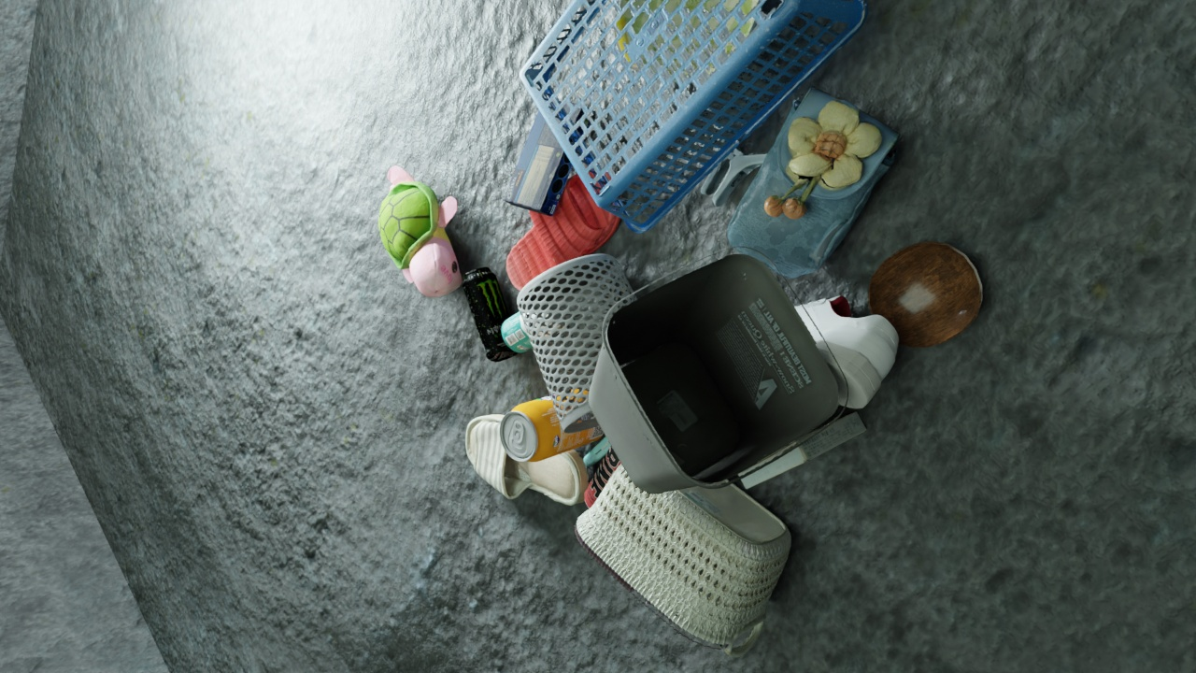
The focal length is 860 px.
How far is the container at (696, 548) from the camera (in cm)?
102.3
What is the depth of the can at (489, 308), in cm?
127.4
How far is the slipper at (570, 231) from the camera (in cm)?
116.6
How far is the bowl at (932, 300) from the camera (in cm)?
86.8
